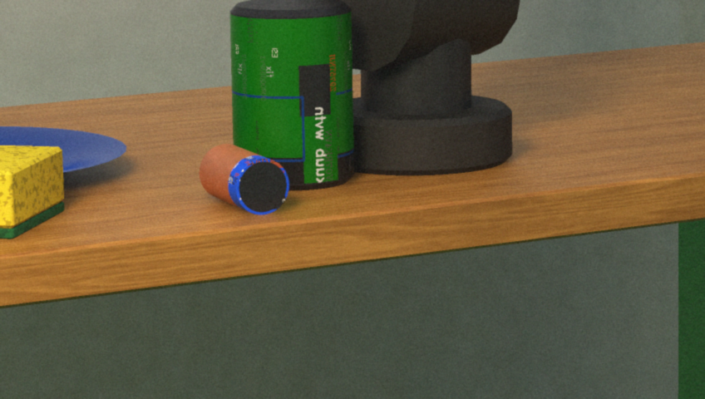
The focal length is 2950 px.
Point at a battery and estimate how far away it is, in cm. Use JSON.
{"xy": [244, 179], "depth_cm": 170.3}
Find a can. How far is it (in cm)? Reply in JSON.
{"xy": [294, 87], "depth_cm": 177.2}
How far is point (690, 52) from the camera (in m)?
2.366
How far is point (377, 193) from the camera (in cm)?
177.5
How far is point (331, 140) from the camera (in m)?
1.786
